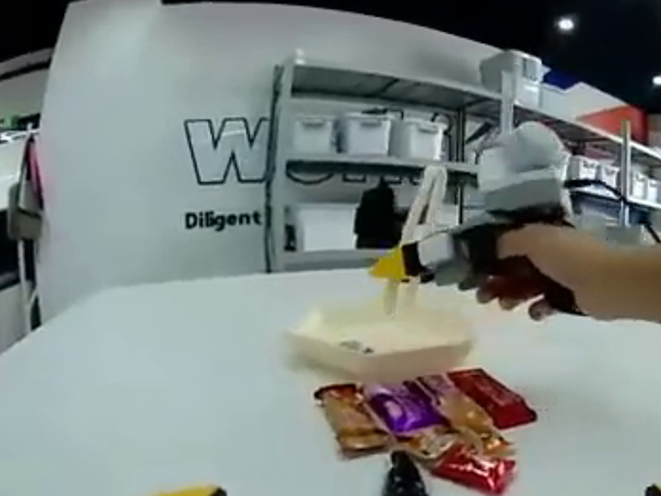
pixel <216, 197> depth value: 2.589 m
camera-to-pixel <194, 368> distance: 0.409 m
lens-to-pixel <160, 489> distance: 0.198 m
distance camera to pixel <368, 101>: 2.792 m
